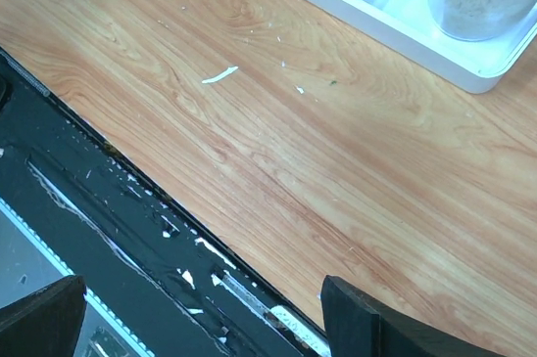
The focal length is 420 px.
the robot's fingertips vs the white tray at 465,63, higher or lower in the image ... lower
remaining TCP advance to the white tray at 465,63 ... 15.8 centimetres
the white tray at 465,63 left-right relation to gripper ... right
